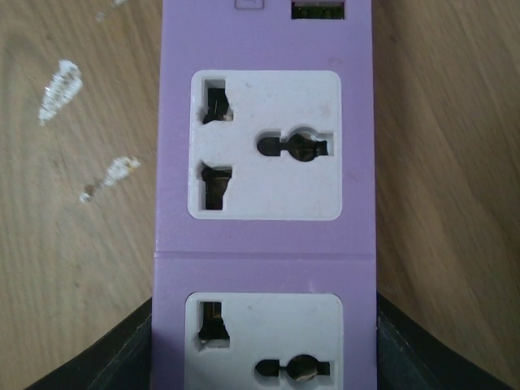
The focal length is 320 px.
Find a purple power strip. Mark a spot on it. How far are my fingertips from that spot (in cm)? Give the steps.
Where the fingertips would meet: at (262, 305), depth ≈ 9.6 cm
Purple power strip: at (203, 255), depth ≈ 6.8 cm
Forward = object depth - fingertip depth = 6.8 - 9.6 = -2.8 cm
Right of the fingertips ≈ -1.3 cm
Down from the fingertips ≈ -2.0 cm
Total distance = √(forward² + right² + down²) = √((-2.8)² + (-1.3)² + (-2.0)²) = 3.7 cm
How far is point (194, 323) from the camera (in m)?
0.07
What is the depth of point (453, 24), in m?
0.10
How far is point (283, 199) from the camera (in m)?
0.07
